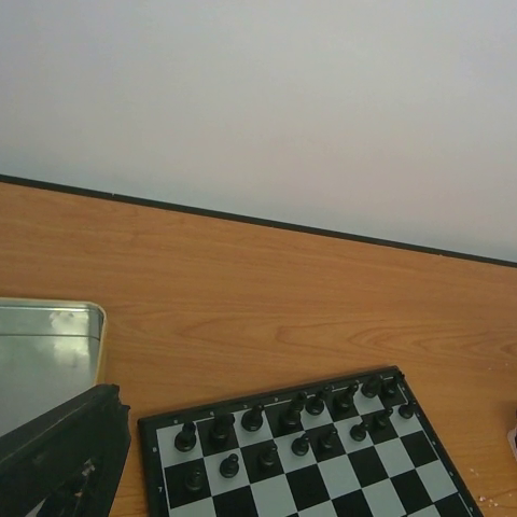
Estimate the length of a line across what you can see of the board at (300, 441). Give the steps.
Physical span ≈ 28.8 cm
Opposite edges: (140, 441), (439, 441)
Span in pixels = 439 - 140 = 299 px
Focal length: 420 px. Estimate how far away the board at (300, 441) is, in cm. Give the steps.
Distance from the camera = focal length × physical span / span in pixels = 420 × 28.8 / 299 = 40.5 cm
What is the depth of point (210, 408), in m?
0.381
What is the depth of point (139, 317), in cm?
44.4
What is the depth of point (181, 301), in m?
0.478
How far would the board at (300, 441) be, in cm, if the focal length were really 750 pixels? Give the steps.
Distance from the camera = focal length × physical span / span in pixels = 750 × 28.8 / 299 = 72.2 cm
